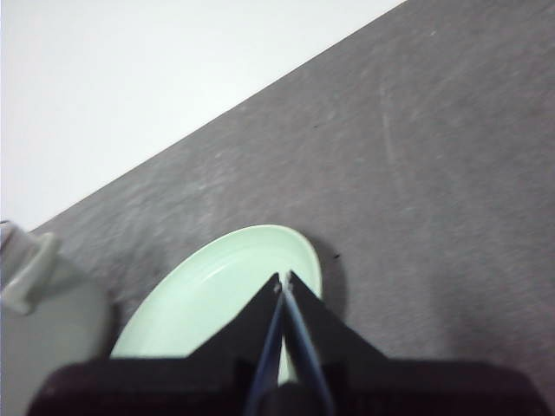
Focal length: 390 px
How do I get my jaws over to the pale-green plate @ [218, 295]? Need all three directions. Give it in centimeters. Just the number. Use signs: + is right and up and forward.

-5.9, -12.9, 18.3

